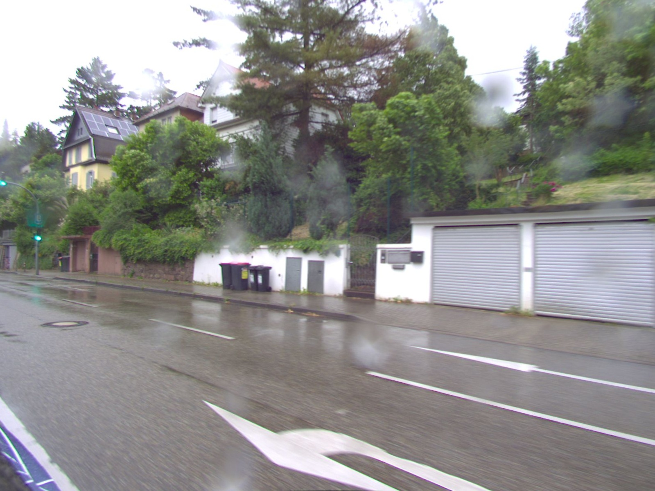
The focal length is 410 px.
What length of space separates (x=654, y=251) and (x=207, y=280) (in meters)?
15.5

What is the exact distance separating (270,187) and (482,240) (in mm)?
8533

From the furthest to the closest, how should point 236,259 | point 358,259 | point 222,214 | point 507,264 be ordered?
point 222,214 > point 236,259 > point 358,259 > point 507,264

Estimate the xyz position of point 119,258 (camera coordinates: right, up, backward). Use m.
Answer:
(-11.95, -0.73, -23.76)

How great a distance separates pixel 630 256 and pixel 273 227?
37.2 feet

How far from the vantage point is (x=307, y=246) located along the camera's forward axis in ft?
46.6

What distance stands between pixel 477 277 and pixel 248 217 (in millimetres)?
9935

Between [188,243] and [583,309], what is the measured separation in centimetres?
1575

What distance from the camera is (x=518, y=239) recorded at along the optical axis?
32.5 ft

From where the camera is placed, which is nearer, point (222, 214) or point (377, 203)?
point (377, 203)

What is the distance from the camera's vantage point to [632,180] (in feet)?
53.6

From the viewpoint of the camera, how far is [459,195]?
769 inches

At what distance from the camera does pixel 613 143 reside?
23.2 meters

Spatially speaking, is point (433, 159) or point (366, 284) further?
point (433, 159)

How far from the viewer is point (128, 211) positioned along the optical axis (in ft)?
85.1

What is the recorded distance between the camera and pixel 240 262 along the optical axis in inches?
658

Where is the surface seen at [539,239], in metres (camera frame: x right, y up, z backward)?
(5.03, 0.13, -9.57)

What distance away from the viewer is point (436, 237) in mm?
11368

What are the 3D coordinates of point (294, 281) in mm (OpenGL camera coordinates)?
(-1190, -1244, -14713)

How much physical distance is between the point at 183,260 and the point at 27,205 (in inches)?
1048

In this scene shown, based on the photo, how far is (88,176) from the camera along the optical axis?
4790 centimetres

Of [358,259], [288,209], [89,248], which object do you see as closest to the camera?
[358,259]
